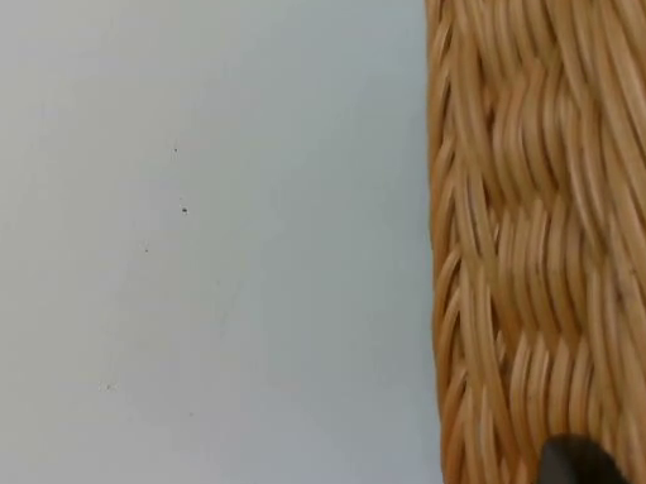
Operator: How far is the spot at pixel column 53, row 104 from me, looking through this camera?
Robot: It's about 28.6 centimetres away.
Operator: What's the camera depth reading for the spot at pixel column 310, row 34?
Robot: Estimated at 34.3 centimetres.
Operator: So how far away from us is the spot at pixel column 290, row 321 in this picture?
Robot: Maybe 31.8 centimetres.
